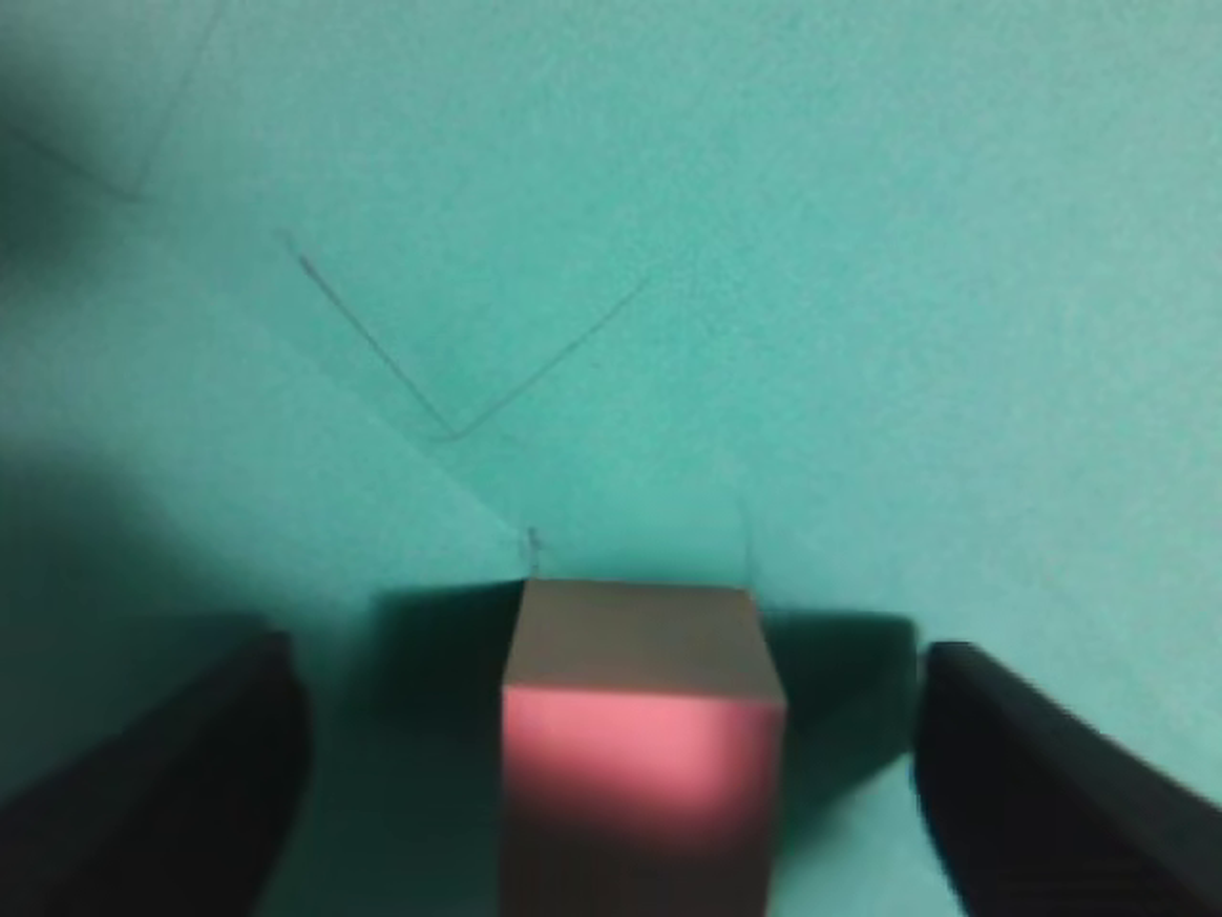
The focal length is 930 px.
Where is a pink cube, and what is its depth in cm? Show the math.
Location: (642, 707)
Edges: (502, 748), (779, 751)
Size in pixels = √((779 − 502)² + (751 − 748)²) = 277 px
Physical size ≈ 2.8 cm
Distance = focal length × physical size / size in pixels = 930 × 2.8 / 277 = 9.4 cm
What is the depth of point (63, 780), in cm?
8.2
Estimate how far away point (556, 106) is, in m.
0.111
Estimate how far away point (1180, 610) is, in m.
0.128
